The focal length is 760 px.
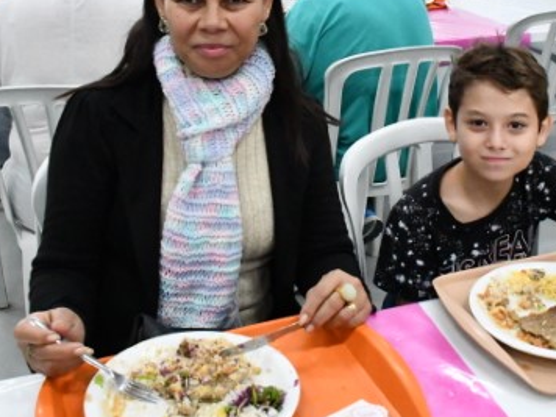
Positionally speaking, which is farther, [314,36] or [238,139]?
[314,36]

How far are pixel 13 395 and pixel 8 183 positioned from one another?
4.75 feet

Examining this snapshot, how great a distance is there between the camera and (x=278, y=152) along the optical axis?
139cm

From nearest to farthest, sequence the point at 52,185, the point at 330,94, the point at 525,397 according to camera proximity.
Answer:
the point at 525,397
the point at 52,185
the point at 330,94

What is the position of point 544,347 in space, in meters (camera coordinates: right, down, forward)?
(0.38, 0.20, 1.06)

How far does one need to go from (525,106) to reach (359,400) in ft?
2.24

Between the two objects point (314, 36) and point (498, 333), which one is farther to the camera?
point (314, 36)

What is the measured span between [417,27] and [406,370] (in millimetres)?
1645

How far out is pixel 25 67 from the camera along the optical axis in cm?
221

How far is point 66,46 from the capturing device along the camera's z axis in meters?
2.21

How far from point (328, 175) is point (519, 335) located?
1.64ft

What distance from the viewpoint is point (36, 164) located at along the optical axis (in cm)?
213

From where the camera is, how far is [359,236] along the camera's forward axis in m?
1.62

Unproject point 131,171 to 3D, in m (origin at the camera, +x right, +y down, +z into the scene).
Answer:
(-0.25, -0.06, 1.32)

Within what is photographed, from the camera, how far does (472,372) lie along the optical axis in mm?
1031

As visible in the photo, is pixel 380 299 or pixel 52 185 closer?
pixel 52 185

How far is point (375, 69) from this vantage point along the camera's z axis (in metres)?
2.32

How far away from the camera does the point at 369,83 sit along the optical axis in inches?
92.5

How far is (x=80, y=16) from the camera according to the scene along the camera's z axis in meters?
2.18

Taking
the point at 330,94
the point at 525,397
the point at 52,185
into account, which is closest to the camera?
the point at 525,397

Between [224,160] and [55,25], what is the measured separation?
1071mm

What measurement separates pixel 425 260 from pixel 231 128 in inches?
17.7

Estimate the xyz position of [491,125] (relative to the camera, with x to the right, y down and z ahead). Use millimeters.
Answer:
(398, -154, 1373)
